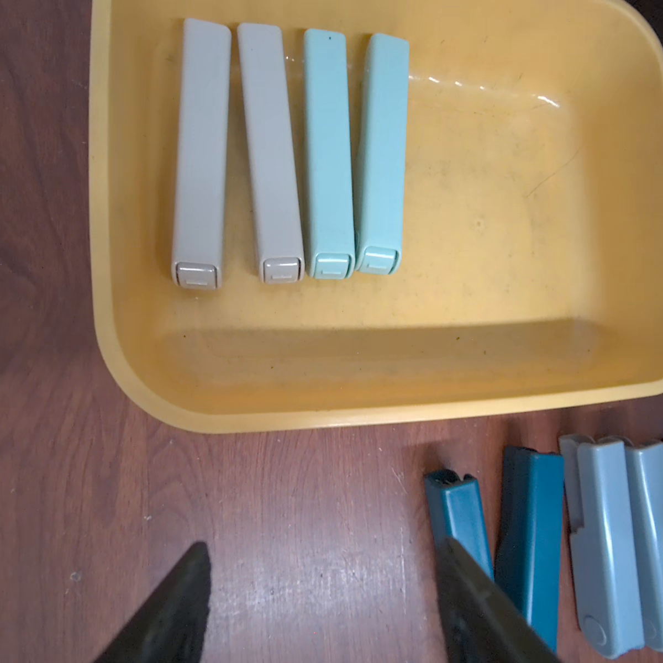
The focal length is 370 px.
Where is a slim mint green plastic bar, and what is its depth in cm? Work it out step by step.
Position in the image: (385, 86)
Endpoints: (377, 273), (385, 35)
Apparent size = sqrt((385 - 377)**2 + (273 - 35)**2) = 238 px
True size ~ 14.7 cm
Depth = focal length * true size / apparent size = 370 * 14.7 / 238 = 22.9 cm
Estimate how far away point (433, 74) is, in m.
0.283
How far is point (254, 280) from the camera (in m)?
0.242
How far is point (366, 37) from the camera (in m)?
0.247
